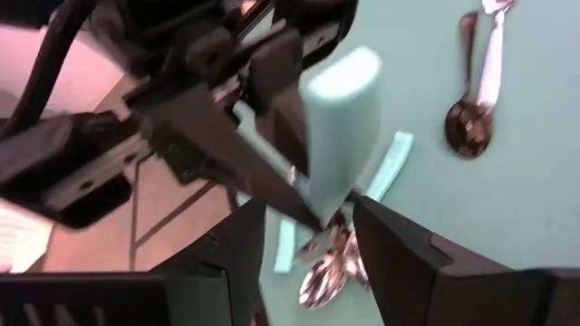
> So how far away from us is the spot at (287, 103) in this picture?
5.4 in
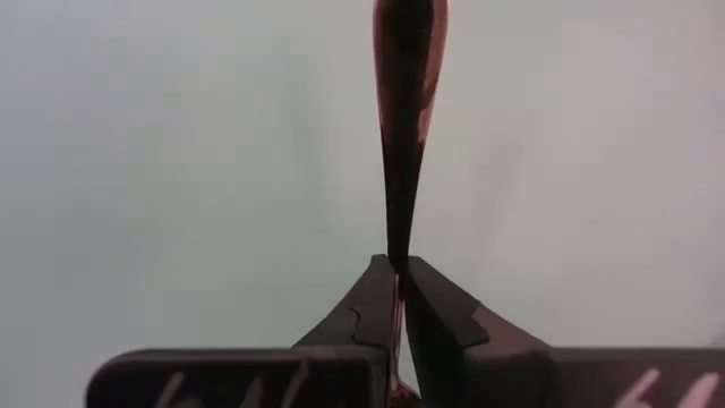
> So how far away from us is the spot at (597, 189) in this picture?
7.4 in
